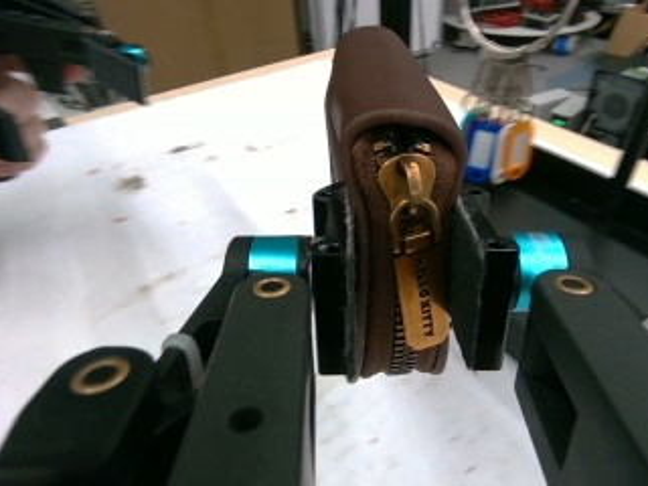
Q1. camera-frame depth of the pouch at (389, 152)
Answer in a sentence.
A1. The z-distance from the camera to the pouch at (389, 152) is 9.4 cm.

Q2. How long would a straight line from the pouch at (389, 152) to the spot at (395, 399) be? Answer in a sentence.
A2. From the pouch at (389, 152) to the spot at (395, 399) it is 15.9 cm.

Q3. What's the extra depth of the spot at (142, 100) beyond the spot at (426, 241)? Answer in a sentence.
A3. Compared with the spot at (426, 241), the spot at (142, 100) is farther from the lens by 15.0 cm.

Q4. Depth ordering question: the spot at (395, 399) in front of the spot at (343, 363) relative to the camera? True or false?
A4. false

